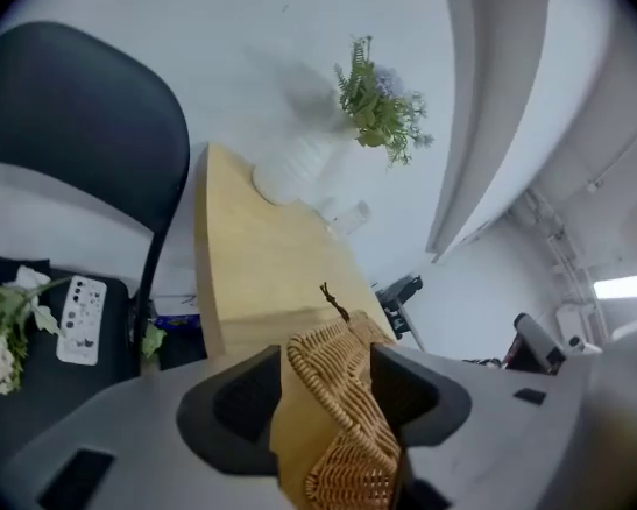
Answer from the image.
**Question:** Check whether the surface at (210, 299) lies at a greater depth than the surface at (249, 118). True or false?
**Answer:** false

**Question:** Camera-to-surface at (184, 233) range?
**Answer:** 34.5 centimetres

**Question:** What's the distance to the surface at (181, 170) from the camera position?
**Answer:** 20.3 centimetres

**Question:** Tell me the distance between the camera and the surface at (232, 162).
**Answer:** 26.9 centimetres

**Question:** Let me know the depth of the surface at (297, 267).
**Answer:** 28.2 centimetres

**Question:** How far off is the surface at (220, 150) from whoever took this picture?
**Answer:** 25.7 centimetres

